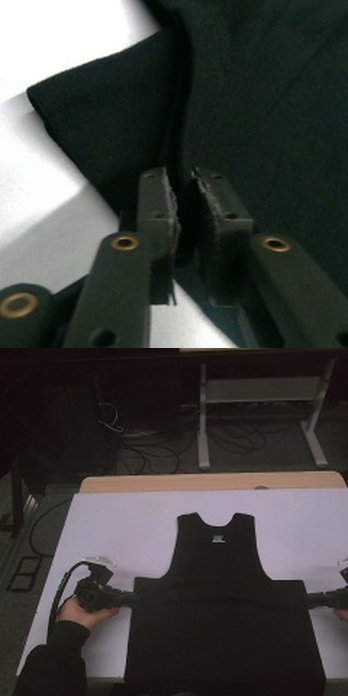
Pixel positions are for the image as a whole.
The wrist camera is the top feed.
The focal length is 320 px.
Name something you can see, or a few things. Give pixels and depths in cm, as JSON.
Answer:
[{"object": "dark cloth", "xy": [310, 145], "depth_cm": 17.4}]

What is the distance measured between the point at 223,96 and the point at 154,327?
0.331 ft

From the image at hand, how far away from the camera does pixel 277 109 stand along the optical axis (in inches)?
6.68

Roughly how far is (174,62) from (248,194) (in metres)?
0.06

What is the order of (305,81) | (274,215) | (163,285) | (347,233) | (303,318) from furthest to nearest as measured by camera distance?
(305,81) → (347,233) → (274,215) → (163,285) → (303,318)

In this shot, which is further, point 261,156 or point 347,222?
point 347,222

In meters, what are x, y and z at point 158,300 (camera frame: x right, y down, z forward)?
(-0.004, 0.030, 0.073)

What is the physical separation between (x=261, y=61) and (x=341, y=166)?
0.07 m

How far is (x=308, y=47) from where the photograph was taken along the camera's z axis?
206 millimetres

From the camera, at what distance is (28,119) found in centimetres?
10.9

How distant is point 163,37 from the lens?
135mm

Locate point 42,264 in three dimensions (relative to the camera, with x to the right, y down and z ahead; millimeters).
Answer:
(-41, 28, 95)

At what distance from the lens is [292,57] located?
192mm

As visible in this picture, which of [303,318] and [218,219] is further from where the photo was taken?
[218,219]

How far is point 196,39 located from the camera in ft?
0.46

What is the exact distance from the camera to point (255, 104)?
162 millimetres

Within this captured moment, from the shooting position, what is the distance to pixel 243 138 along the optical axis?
0.14 metres

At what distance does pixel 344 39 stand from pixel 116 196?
0.22 meters
